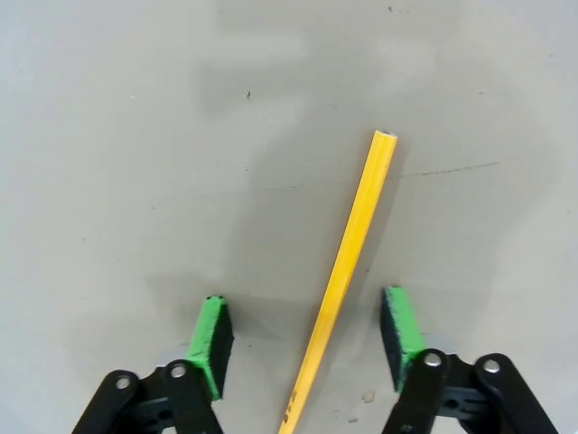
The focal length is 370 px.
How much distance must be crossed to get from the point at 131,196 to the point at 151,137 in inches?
0.96

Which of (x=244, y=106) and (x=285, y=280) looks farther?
(x=285, y=280)

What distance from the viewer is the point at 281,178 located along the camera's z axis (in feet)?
0.400

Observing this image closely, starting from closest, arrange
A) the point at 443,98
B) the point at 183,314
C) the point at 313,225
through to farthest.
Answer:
the point at 443,98 → the point at 313,225 → the point at 183,314

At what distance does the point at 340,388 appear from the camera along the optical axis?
6.62 inches

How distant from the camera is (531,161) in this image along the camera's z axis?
0.376 ft

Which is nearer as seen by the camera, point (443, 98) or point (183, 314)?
point (443, 98)

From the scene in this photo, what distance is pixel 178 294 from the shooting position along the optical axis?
145 mm

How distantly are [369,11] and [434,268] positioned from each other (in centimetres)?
9.7

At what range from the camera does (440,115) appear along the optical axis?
110mm

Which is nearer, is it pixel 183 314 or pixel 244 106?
pixel 244 106

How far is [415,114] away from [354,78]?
23 mm

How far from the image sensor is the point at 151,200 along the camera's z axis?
0.127 metres

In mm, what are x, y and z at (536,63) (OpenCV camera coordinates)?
(85, -54, 99)

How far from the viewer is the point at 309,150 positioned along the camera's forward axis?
117 millimetres

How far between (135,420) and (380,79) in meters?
0.125

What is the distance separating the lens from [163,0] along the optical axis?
3.81 inches

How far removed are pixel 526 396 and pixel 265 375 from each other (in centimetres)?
12.1

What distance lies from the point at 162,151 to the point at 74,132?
0.037 meters

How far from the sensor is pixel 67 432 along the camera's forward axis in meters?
0.214

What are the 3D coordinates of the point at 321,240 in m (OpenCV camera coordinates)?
(0.012, 0.009, 0.132)

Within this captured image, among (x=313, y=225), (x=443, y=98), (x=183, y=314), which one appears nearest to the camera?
(x=443, y=98)

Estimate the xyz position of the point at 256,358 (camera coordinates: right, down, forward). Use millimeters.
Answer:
(-15, 65, 160)
